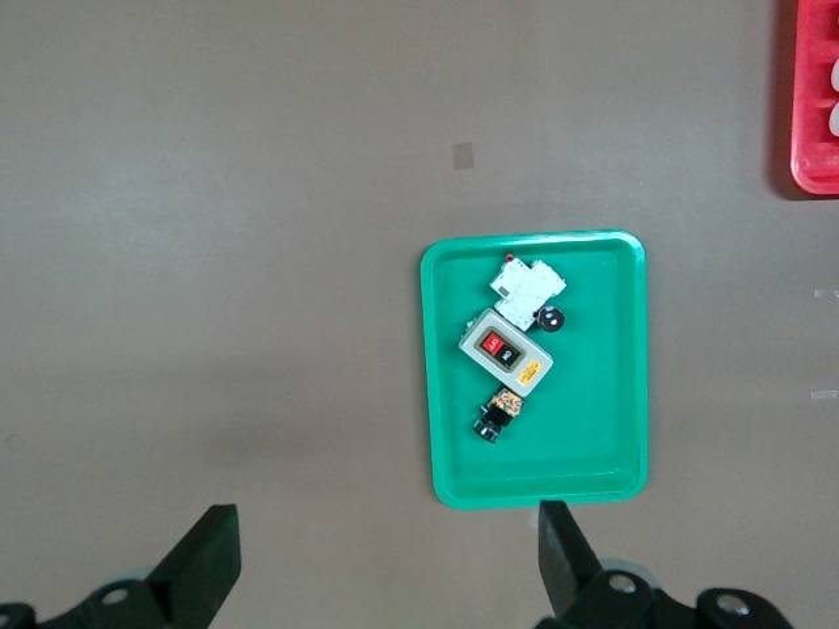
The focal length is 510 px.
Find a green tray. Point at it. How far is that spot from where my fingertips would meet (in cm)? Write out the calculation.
Where the fingertips would meet: at (391, 512), depth ~ 16.4 cm
Green tray: at (574, 446), depth ~ 64.1 cm
Forward = object depth - fingertip depth = 64.1 - 16.4 = 47.7 cm
Right of the fingertips ~ 20.2 cm
Down from the fingertips ~ 9.7 cm
Distance = sqrt(forward**2 + right**2 + down**2) = sqrt(47.7**2 + 20.2**2 + 9.7**2) = 52.7 cm
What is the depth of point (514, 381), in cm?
58.2
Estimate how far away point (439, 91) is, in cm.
59.8
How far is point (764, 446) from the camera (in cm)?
64.0
